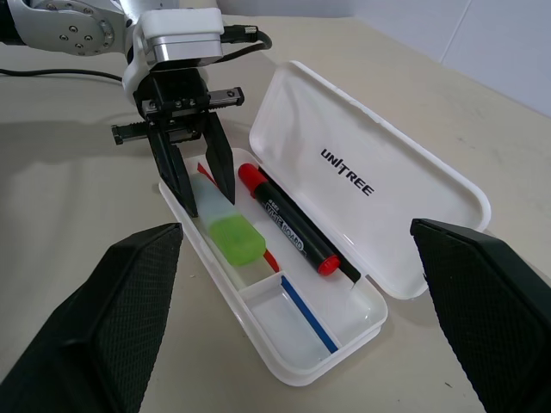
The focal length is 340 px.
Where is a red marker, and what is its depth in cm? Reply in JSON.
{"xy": [324, 260], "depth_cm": 24.6}
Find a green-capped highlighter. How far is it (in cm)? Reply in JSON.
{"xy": [239, 243], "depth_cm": 24.2}
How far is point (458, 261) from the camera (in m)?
0.078
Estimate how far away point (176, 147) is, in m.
0.261
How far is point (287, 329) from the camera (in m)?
0.222
